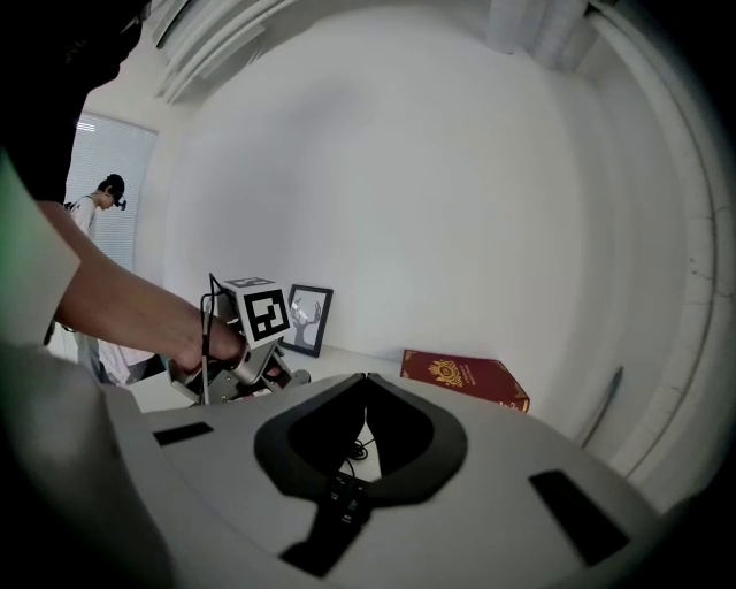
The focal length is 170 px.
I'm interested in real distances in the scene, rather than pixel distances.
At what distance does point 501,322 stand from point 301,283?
603mm

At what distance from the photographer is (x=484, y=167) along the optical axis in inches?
13.91

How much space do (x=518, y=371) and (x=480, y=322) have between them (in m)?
0.199

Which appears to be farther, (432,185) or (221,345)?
(432,185)

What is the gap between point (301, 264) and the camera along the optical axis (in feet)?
1.791

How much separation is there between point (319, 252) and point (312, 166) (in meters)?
0.307

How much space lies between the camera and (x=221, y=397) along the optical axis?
137mm

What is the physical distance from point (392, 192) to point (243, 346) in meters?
0.477

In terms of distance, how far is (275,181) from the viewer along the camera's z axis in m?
0.551

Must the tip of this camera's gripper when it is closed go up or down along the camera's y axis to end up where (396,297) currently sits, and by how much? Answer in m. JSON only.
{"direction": "up", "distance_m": 0.038}

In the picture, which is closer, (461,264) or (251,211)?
(461,264)

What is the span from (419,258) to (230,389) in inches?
17.77

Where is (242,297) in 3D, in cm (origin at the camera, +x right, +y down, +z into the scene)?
(-13.1, 0.6, 15.6)

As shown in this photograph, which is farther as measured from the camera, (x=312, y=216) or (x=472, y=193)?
(x=312, y=216)

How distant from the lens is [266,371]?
0.183m

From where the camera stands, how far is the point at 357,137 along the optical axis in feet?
1.453

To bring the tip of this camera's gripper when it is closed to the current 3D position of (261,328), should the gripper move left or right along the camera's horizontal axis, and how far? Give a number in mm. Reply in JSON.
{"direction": "left", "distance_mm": 110}

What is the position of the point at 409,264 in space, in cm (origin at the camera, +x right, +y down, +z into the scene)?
(10.8, -7.3, 44.7)

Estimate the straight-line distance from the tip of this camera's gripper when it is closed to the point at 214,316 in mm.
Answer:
164

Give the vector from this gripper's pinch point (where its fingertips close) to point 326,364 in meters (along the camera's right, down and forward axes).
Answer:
(-0.109, 0.142, 0.336)

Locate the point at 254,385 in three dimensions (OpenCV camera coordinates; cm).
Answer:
(-13.8, 11.3, 17.2)

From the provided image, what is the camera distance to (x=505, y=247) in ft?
1.206

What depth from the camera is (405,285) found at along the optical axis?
1.499ft

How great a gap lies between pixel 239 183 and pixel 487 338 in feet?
3.700

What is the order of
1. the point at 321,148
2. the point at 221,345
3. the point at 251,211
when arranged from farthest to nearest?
the point at 251,211
the point at 321,148
the point at 221,345

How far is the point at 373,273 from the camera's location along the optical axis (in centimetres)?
47.9

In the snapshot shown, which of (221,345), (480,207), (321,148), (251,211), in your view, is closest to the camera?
(221,345)
